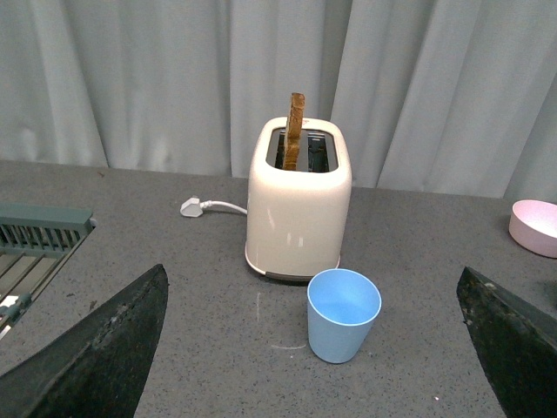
(1) Compared with the green rack at pixel (30, 248), is point (127, 331) closer to the camera? Return JSON.
Solution: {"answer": true}
(2) Compared with point (264, 343), is point (265, 39) closer to the camera? Return JSON.
Solution: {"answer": false}
(3) Compared with point (231, 289), is point (174, 165) closer to the camera? Return JSON.
Solution: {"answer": false}
